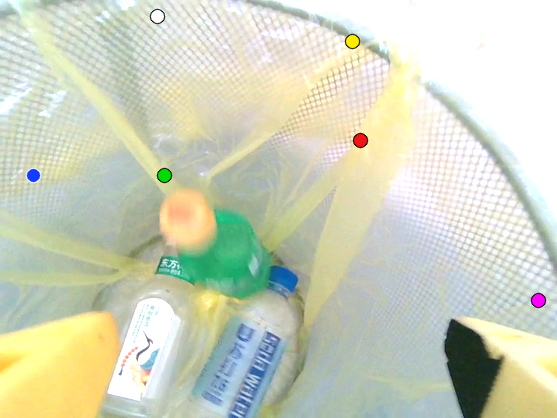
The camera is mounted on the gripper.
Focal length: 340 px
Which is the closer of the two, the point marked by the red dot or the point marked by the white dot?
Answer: the point marked by the white dot
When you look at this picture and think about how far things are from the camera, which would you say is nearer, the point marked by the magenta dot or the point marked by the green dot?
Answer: the point marked by the magenta dot
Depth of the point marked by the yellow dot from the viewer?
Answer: around 14.7 centimeters
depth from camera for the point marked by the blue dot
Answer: around 16.8 centimeters
